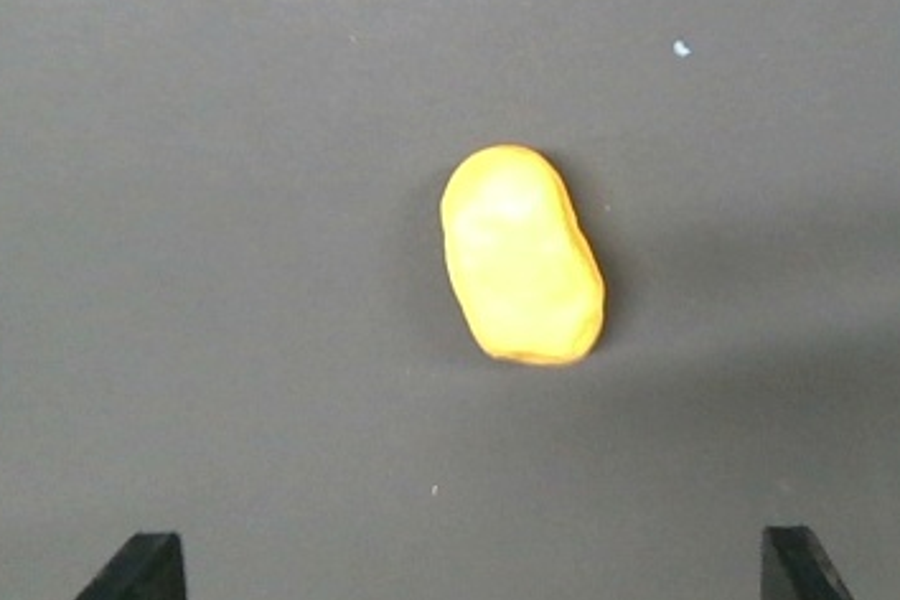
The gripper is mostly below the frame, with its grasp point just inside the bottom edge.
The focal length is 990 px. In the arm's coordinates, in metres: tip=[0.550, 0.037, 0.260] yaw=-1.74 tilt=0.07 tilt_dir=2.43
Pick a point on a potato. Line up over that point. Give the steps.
Potato: at (525, 258)
Spot straight below the gripper: (534, 294)
Offset right in the image ≈ -0.003 m
Offset up in the image ≈ 0.015 m
Image right, in the arm's axes = (cos(yaw), sin(yaw)) = (cos(-1.74), sin(-1.74)) = (-0.168, -0.986)
Image up, in the arm's axes = (-sin(yaw), cos(yaw)) = (0.986, -0.168)
Move = offset right * image right + offset up * image up = -0.003 * (-0.168, -0.986) + 0.015 * (0.986, -0.168) = (0.015, 0.000) m
New position = tip + move = (0.550, 0.037) + (0.015, 0.000) = (0.565, 0.037) m
Distance to move = sqrt(0.015^2 + 0.000^2) = 0.015 m
Lined up before moving (within 0.02 m)? 0.015 < 0.02, so yes
